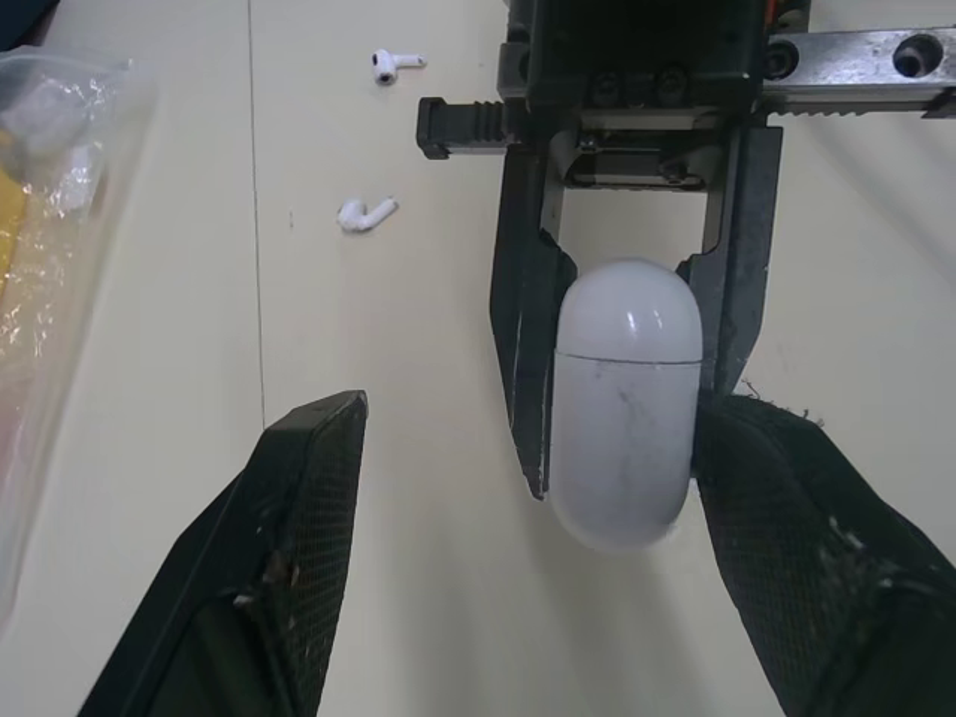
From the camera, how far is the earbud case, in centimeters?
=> 8.7
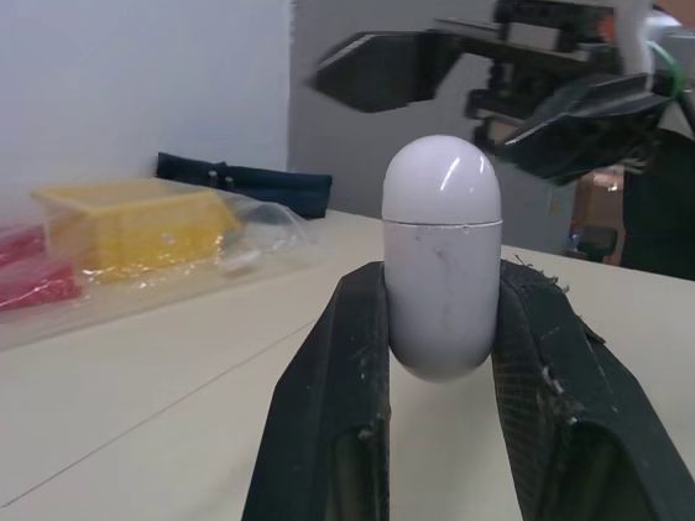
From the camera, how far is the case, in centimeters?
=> 8.0
